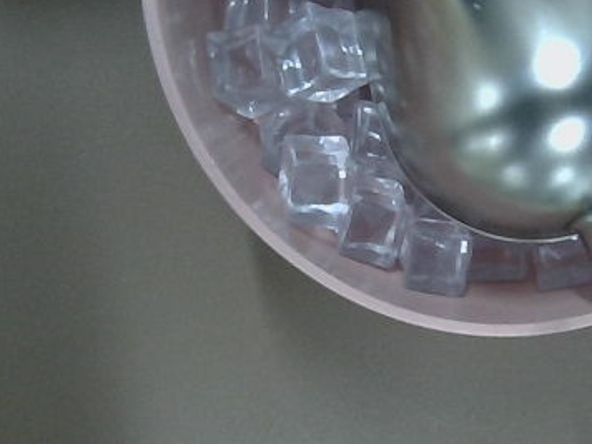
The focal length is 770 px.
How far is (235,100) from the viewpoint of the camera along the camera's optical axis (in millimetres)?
253

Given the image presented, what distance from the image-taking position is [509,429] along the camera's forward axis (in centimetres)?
30.6

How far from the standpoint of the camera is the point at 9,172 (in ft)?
1.026

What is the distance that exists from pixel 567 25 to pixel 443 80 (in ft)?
0.119

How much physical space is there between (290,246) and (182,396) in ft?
0.406

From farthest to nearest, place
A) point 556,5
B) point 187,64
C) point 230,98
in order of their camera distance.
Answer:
point 230,98 → point 187,64 → point 556,5

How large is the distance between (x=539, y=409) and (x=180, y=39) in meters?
0.202

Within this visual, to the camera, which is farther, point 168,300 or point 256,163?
point 168,300

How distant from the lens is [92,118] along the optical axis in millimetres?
312

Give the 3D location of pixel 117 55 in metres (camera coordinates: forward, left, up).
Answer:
(0.312, 0.068, 0.063)

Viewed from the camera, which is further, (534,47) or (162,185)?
(162,185)

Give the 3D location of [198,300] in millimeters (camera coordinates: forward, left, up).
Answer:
(310, 38, -31)

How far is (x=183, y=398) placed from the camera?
310mm

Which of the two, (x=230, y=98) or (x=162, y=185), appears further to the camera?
(x=162, y=185)

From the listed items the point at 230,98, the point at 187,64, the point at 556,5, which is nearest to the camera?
the point at 556,5

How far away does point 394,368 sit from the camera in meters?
0.308

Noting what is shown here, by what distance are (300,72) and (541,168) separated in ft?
0.276

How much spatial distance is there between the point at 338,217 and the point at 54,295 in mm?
130

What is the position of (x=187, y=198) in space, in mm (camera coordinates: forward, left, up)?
(311, 42, 9)

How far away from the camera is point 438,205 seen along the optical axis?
0.229 m

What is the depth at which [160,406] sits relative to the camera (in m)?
0.310

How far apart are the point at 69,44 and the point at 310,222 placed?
5.21 inches

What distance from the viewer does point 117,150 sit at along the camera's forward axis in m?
0.312
